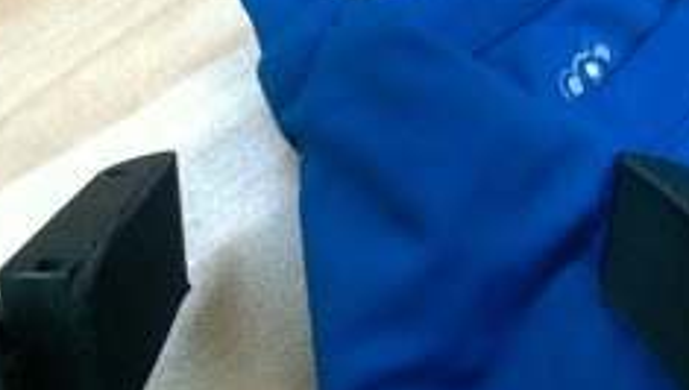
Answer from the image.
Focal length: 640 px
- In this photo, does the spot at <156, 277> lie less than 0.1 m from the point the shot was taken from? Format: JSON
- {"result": true}
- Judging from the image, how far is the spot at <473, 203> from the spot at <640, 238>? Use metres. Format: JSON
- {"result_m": 0.023}
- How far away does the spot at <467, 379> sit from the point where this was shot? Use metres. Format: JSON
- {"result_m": 0.093}
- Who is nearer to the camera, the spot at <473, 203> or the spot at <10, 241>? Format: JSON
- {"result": "spot at <473, 203>"}
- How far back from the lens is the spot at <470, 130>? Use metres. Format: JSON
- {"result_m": 0.092}
